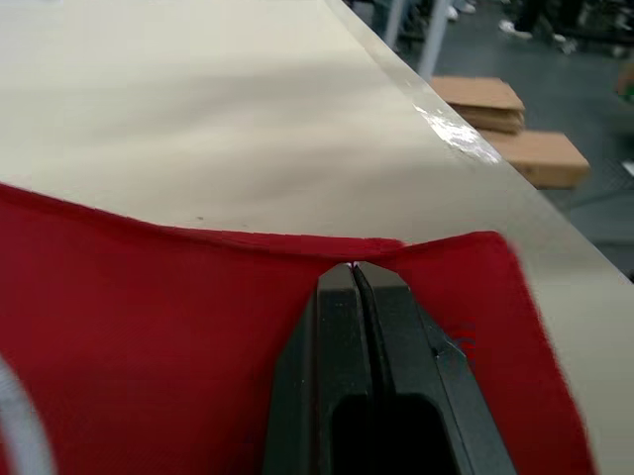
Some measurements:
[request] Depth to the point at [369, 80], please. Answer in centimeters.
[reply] The depth is 26.0 centimeters.
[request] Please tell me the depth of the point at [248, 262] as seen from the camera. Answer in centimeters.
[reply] Its depth is about 10.3 centimeters.
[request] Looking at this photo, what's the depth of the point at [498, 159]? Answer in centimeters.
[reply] Close to 19.5 centimeters.
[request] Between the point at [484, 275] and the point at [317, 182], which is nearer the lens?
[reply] The point at [484, 275] is closer.
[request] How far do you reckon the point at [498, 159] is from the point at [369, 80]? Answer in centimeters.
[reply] My estimate is 10.9 centimeters.
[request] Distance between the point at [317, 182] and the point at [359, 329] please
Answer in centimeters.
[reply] I'd say 10.7 centimeters.
